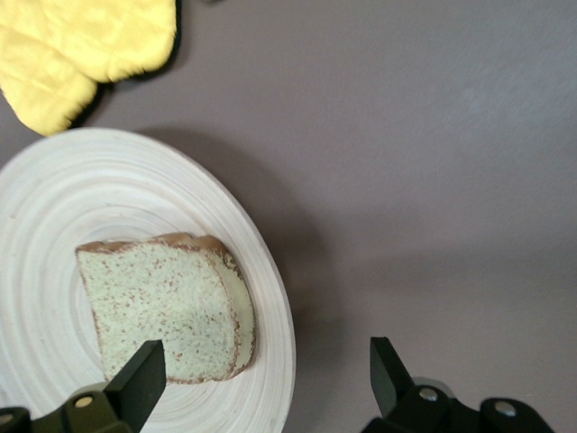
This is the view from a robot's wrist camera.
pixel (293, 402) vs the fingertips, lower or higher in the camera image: lower
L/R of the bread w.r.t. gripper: left
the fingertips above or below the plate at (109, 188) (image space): below
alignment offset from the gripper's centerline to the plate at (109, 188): left by 12.7 cm and up by 7.0 cm
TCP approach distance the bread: 9.2 cm
